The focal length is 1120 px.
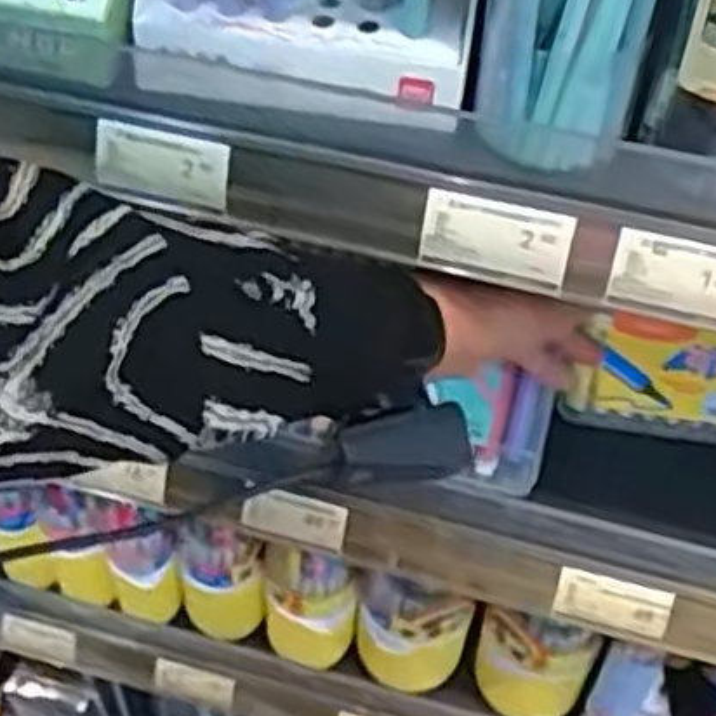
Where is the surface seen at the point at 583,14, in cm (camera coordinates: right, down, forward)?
(8.8, -13.3, 42.7)

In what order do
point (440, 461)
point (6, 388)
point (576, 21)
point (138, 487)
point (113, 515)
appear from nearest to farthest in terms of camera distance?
point (6, 388), point (576, 21), point (440, 461), point (138, 487), point (113, 515)

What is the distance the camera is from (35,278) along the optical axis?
1.199 feet

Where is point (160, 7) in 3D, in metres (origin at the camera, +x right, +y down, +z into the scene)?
(-0.089, -0.158, 0.492)

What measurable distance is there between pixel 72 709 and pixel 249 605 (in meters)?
0.221

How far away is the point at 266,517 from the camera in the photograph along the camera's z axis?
713 millimetres

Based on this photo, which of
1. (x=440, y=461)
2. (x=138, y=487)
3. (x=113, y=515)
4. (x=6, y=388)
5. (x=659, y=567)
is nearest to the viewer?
(x=6, y=388)

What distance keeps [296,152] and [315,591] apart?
41.5 centimetres

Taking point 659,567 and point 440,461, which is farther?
point 659,567

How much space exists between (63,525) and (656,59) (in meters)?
0.584

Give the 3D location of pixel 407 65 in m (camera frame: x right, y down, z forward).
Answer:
(0.022, -0.128, 0.483)

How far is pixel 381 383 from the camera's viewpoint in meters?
0.518

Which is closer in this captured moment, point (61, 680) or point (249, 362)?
point (249, 362)

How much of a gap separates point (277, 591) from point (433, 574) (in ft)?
0.543

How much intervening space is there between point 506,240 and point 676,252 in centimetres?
7.3

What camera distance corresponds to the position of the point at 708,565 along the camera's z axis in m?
0.657

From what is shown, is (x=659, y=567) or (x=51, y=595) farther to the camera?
(x=51, y=595)

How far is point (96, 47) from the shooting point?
49.7 cm

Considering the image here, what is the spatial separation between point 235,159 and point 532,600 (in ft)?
1.126

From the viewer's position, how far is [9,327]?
347 millimetres

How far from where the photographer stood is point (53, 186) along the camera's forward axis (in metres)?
0.388

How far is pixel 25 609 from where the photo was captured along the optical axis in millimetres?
938

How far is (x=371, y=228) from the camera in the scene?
0.510 m
